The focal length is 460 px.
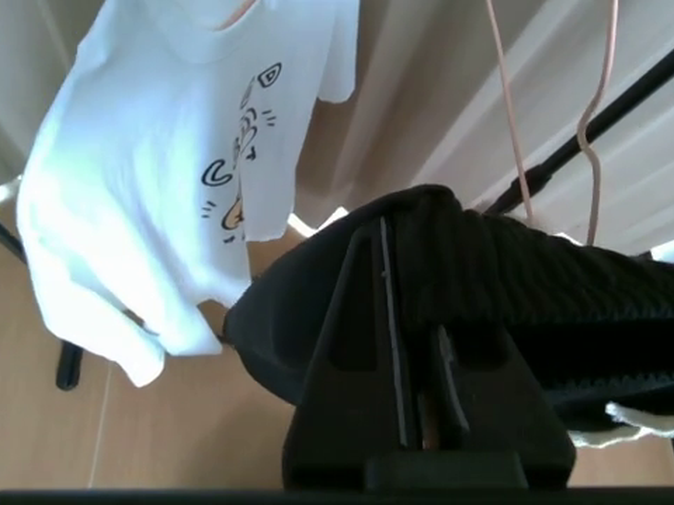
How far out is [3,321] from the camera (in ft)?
3.86

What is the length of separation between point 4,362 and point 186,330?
84.5 centimetres

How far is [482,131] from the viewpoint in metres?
1.00

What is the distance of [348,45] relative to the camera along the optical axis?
2.013ft

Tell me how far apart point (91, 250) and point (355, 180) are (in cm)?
91.5

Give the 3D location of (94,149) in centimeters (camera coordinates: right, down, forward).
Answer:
(-13.0, -5.6, 25.7)

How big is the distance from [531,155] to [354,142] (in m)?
0.39

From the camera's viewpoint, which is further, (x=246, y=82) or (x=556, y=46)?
(x=556, y=46)

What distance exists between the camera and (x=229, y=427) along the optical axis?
1.19m

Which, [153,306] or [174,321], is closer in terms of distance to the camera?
[153,306]

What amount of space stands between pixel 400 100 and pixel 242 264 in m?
0.43

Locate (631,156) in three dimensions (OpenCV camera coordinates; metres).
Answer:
(0.674, -0.220, 1.003)

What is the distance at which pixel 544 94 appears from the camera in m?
0.84

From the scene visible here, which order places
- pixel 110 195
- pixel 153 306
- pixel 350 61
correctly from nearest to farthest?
1. pixel 110 195
2. pixel 153 306
3. pixel 350 61

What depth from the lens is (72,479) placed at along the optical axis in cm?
108.5

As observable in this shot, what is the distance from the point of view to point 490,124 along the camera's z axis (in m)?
0.98

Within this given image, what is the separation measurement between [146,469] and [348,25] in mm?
1079

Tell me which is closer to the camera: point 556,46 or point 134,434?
point 556,46

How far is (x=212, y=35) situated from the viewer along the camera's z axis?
12.47 inches

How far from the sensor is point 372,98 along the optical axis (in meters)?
0.81

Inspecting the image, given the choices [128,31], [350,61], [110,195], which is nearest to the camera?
[128,31]

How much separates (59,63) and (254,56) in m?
0.51

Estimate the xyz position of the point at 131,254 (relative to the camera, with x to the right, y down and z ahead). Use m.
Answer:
(-0.151, 0.001, 0.351)
